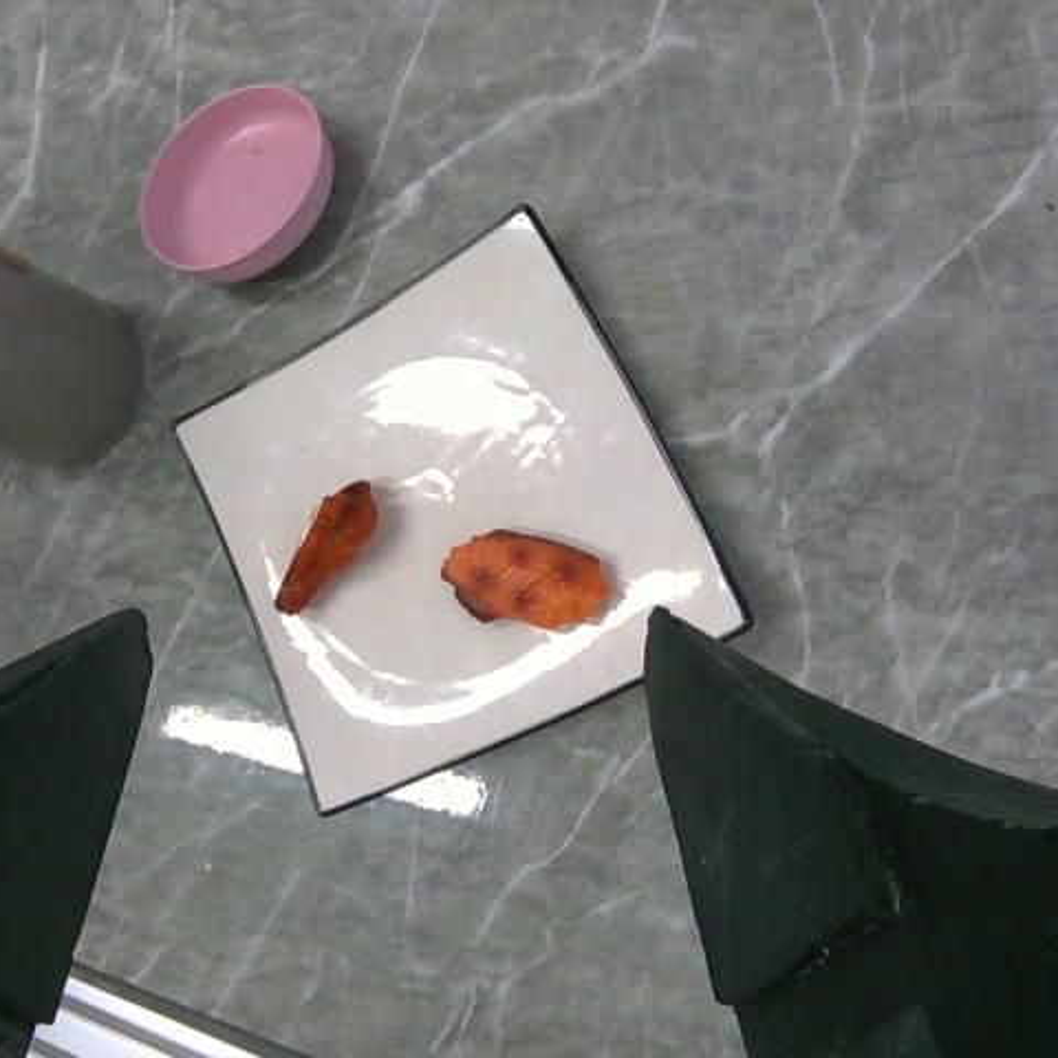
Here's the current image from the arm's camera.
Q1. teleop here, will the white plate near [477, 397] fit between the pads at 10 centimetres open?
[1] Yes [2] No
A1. 2

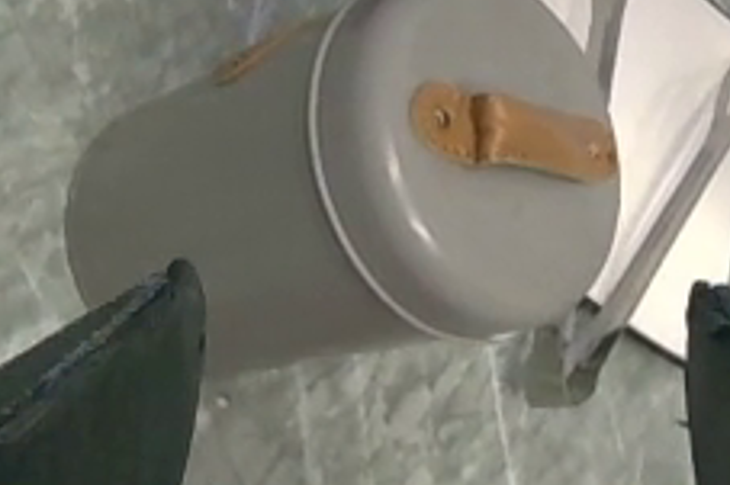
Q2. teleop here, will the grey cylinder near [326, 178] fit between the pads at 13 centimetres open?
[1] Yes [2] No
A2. 1

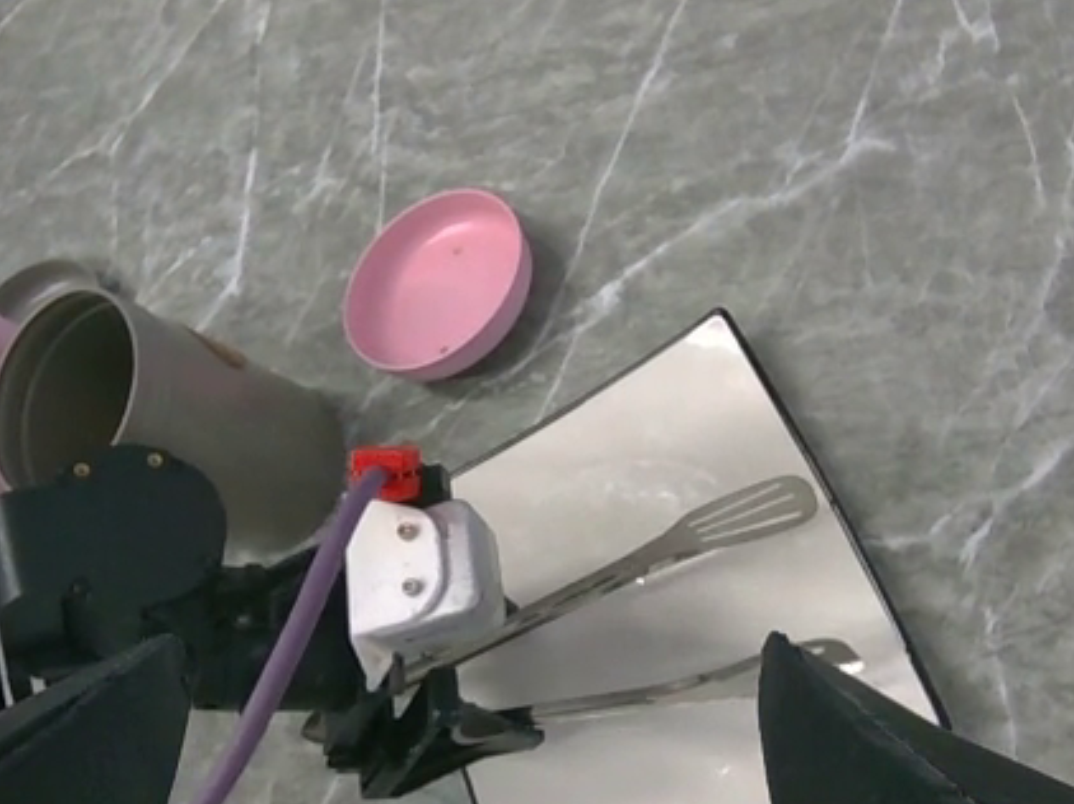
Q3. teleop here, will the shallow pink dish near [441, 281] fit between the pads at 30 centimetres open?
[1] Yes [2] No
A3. 1

